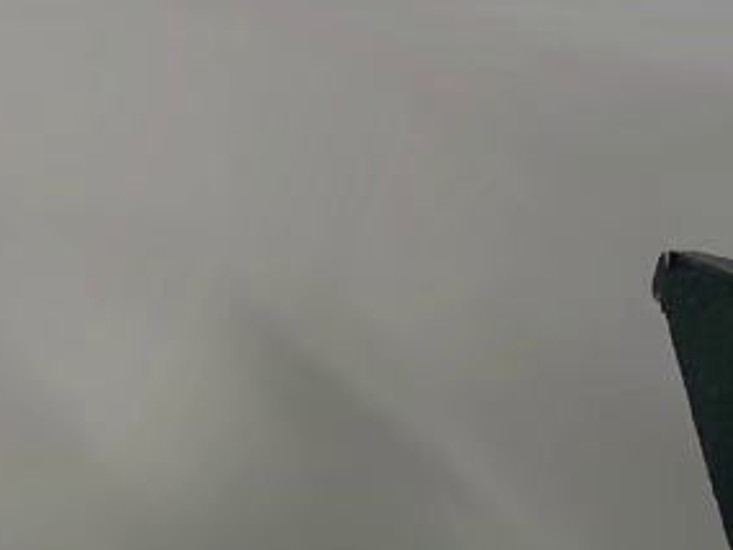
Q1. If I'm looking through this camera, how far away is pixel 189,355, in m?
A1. 0.154 m

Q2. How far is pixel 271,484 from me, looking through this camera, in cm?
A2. 13.7 cm

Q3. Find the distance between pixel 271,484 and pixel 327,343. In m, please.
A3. 0.030 m

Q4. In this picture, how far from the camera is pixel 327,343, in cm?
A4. 16.0 cm

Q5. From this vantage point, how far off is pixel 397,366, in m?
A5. 0.158 m

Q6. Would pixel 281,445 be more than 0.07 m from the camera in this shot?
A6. yes

